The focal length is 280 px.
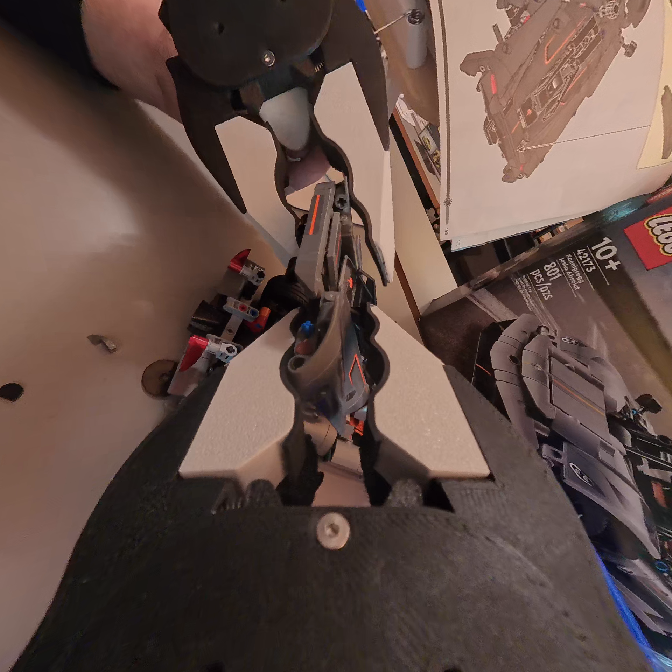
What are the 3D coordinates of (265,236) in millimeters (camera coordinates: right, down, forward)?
(-37, -53, 150)

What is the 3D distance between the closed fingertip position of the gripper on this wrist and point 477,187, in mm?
155

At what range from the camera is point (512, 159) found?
8.06 inches

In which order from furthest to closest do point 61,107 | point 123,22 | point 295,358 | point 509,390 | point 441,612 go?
point 509,390
point 61,107
point 123,22
point 295,358
point 441,612

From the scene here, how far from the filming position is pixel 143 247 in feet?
0.670

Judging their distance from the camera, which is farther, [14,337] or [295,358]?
[14,337]

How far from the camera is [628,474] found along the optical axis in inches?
9.60

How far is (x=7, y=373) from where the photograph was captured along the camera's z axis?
142 millimetres

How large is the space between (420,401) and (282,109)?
6.51 inches

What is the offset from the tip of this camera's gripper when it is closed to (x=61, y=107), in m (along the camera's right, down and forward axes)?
(-0.199, -0.150, 0.051)

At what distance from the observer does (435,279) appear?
0.474 meters

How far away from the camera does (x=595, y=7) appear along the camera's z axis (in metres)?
0.181

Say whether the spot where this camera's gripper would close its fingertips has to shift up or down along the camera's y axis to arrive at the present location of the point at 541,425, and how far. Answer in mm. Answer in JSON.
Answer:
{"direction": "down", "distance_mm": 107}

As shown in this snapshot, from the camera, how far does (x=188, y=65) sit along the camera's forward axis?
127 millimetres

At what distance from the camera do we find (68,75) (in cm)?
21.6

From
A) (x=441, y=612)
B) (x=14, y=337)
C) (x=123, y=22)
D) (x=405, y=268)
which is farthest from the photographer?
(x=405, y=268)

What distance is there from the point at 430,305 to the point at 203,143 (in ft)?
1.172

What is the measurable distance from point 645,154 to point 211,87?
299 mm

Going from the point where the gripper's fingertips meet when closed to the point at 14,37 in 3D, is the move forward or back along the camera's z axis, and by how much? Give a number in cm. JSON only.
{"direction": "forward", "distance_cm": 4.9}

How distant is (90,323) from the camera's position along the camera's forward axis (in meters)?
0.170

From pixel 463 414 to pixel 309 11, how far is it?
0.175 metres

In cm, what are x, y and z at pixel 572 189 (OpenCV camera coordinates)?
(18.3, -11.3, 21.8)

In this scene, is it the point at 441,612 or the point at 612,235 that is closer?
the point at 441,612

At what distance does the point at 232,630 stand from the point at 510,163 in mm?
275

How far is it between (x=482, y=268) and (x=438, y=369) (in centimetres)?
151.0

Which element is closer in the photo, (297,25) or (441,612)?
(441,612)

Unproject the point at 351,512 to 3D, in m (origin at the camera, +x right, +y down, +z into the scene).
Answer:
(0.003, 0.033, 0.052)
